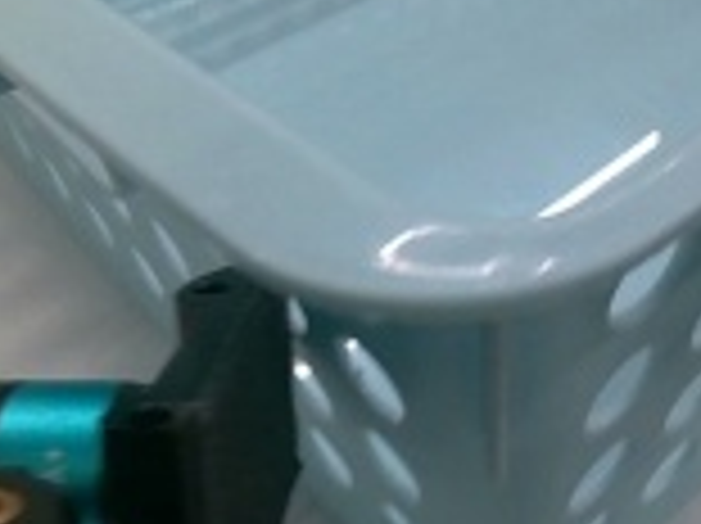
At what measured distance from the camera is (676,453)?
115 millimetres

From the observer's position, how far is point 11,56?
101 millimetres

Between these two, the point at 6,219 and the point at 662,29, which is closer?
the point at 6,219

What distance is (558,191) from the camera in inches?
7.47

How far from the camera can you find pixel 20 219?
19.9 centimetres

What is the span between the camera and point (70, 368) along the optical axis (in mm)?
170

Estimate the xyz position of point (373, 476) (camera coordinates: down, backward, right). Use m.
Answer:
(0.023, -0.105, 0.003)

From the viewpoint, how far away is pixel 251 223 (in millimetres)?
80

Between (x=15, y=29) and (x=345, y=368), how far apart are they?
0.158ft

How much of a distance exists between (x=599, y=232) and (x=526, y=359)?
1.2 centimetres

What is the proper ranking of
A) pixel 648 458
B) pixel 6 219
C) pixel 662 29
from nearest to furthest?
1. pixel 648 458
2. pixel 6 219
3. pixel 662 29

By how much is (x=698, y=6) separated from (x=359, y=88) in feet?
0.278

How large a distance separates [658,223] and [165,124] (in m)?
0.044

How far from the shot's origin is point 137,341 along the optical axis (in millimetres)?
173

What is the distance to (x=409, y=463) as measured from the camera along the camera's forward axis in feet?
0.315

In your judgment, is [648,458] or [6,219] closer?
[648,458]

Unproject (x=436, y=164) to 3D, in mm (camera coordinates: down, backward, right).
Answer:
(-19, -199, 18)

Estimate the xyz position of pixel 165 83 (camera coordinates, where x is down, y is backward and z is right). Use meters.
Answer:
(-0.016, -0.094, -0.017)

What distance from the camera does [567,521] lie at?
99mm

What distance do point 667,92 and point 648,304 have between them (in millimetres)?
135

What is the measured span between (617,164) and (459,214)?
3.5 centimetres

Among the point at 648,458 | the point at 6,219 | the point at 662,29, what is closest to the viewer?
the point at 648,458
